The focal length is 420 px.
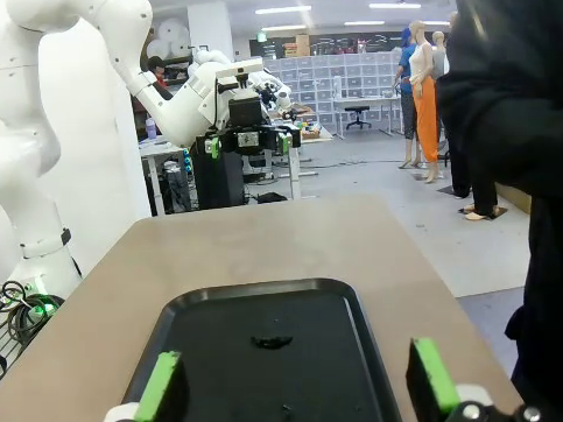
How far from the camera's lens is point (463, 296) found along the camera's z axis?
2090mm

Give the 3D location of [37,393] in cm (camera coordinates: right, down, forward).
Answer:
(-27.6, 20.8, 39.7)

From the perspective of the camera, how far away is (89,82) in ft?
5.67

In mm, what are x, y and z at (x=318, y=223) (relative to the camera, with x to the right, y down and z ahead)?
(72, 23, 815)

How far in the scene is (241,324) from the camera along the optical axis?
50.2 centimetres

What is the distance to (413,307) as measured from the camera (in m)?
0.49

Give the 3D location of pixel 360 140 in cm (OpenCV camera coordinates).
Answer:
(110.2, -97.7, 577.5)

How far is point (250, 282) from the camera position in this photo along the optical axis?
0.61 meters

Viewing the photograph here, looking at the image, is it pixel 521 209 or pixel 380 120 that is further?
pixel 380 120

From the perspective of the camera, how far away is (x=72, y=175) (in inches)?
73.02

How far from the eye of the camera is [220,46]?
541.6cm

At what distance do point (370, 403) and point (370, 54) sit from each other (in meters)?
5.71

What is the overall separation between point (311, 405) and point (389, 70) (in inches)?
227.81

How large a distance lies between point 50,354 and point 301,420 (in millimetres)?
345

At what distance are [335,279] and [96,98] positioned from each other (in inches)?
63.86

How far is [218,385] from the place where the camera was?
1.307 feet

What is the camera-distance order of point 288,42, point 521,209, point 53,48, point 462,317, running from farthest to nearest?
point 288,42 → point 521,209 → point 53,48 → point 462,317

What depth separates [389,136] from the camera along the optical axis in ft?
18.98

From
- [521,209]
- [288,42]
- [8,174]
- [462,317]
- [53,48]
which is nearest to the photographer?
[462,317]

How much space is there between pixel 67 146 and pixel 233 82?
148.7 centimetres

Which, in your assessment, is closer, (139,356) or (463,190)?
(139,356)

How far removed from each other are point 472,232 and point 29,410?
2985 mm
